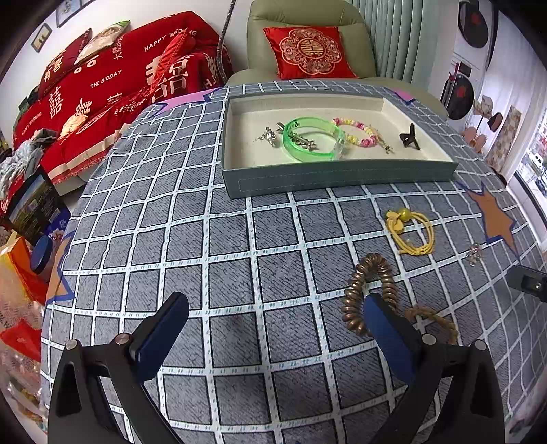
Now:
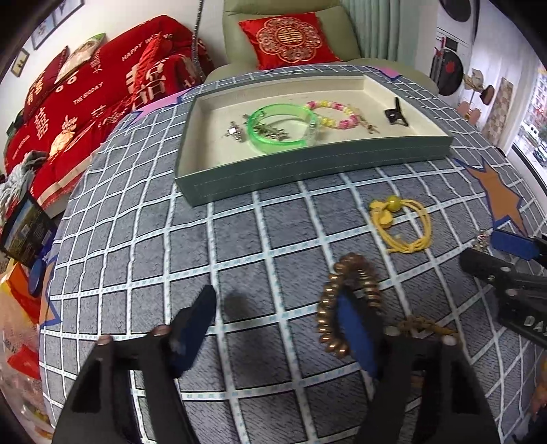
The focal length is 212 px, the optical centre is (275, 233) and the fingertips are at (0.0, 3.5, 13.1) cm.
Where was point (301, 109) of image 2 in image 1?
[329, 125]
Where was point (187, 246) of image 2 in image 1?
[227, 233]
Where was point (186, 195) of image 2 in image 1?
[227, 188]
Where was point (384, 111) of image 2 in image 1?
[399, 134]
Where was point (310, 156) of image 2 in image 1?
[338, 168]
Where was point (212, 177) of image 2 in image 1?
[253, 175]
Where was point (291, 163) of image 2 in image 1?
[321, 172]
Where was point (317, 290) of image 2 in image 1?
[343, 278]
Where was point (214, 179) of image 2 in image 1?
[255, 177]
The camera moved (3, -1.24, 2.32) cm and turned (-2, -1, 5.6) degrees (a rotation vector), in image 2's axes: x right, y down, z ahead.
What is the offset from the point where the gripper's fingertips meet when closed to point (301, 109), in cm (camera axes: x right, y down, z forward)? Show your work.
Match in image 1: (329, 125)
Lens distortion: too large to triangulate
Depth by eye ≈ 20.5 cm
Right of the camera ≈ 2.9 cm
Down from the camera ≈ -13.9 cm
Offset = (right, down, depth) - fingertips = (2.9, -13.9, 20.5) - (0.0, 3.5, 13.1) = (2.9, -17.4, 7.4) cm
Would closing now pinch that exact spot? no
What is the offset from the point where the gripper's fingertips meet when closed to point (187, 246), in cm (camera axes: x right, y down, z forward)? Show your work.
Match in image 1: (227, 233)
Lens distortion: too large to triangulate
Depth by eye ≈ 15.2 cm
Right of the camera ≈ -6.7 cm
Down from the camera ≈ 1.0 cm
Offset = (right, down, depth) - fingertips = (-6.7, 1.0, 15.2) - (0.0, 3.5, 13.1) = (-6.7, -2.5, 2.1) cm
Would closing now pinch that exact spot? no
